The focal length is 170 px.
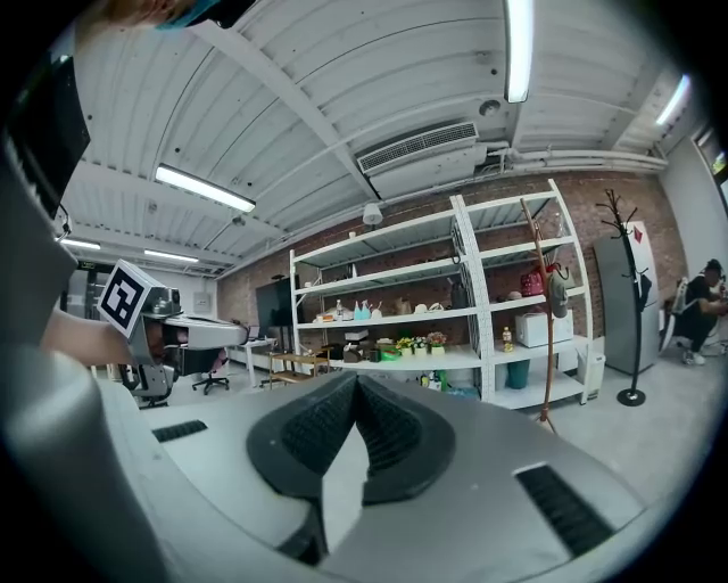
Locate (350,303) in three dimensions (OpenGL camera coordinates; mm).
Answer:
(-124, -172, -2450)

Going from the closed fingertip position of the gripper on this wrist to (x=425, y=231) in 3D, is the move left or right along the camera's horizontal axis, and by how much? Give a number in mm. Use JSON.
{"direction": "right", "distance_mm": 717}

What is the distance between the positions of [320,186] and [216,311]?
5.473 meters

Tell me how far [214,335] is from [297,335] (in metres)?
2.020

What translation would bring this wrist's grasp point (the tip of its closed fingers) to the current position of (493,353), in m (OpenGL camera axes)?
(1.046, -0.431, -1.003)

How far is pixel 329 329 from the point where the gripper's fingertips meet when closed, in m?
2.575

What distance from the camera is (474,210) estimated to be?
48.57 inches

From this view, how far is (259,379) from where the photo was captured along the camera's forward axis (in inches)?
108.71

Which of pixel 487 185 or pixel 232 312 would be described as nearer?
pixel 487 185

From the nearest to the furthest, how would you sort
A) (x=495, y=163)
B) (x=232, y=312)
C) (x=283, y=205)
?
(x=495, y=163) < (x=283, y=205) < (x=232, y=312)

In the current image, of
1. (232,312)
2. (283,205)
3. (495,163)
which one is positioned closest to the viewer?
(495,163)

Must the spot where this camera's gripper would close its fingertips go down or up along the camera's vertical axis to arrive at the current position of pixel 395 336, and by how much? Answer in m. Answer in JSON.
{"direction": "down", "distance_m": 0.519}

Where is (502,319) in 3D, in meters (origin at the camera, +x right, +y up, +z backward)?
(1.583, -0.311, -1.591)

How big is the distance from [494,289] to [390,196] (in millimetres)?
1715

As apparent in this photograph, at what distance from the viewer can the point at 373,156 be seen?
1548mm

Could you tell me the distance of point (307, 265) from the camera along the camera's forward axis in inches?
114.74

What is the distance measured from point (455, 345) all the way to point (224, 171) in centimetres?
343.5

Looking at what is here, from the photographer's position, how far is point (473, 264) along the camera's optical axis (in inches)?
48.18

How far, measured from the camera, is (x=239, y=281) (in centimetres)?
409.3

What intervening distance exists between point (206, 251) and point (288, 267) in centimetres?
261.9

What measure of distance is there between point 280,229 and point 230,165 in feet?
5.682

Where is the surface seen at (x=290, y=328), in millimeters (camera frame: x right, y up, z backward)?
(-1094, -590, -2612)

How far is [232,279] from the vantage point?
170.82 inches

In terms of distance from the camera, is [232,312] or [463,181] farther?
[232,312]

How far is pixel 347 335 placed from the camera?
2095mm

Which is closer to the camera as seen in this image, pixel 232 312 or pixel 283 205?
pixel 283 205

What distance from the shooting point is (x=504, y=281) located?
63.19 inches
